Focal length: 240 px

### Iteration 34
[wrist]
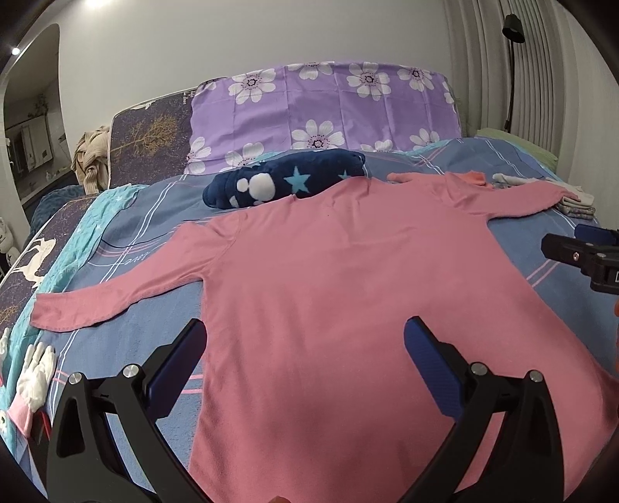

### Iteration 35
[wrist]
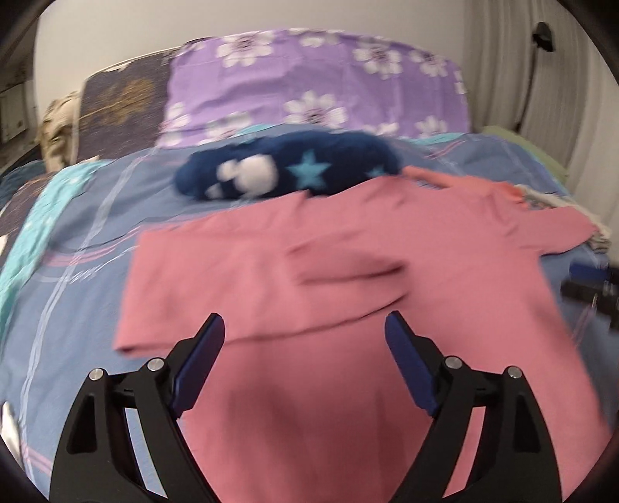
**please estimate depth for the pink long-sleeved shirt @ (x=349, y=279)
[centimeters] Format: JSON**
{"answer_cm": 19.6}

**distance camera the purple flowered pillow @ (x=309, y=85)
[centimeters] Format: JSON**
{"answer_cm": 77.1}

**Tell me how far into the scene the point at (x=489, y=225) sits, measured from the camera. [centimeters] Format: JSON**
{"answer_cm": 26.2}

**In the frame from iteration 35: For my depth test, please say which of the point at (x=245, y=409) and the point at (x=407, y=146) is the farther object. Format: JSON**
{"answer": "point at (x=407, y=146)"}

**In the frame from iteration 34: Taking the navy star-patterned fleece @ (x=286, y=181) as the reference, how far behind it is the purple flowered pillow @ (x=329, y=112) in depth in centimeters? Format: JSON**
{"answer_cm": 52.0}

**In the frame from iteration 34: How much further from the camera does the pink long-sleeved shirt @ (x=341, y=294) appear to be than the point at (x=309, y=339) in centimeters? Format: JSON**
{"answer_cm": 3.7}

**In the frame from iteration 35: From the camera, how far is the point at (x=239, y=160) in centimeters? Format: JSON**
{"answer_cm": 32.0}

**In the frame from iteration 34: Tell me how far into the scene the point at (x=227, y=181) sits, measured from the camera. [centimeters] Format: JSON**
{"answer_cm": 48.7}

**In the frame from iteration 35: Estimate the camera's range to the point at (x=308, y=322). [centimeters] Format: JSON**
{"answer_cm": 16.6}

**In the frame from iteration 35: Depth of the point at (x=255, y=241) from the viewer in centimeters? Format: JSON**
{"answer_cm": 23.5}

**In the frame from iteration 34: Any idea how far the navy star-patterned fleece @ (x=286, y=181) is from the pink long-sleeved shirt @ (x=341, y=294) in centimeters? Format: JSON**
{"answer_cm": 29.6}

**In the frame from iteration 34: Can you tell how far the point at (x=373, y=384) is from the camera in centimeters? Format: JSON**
{"answer_cm": 15.2}

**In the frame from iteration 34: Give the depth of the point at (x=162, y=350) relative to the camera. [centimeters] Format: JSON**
{"answer_cm": 7.7}

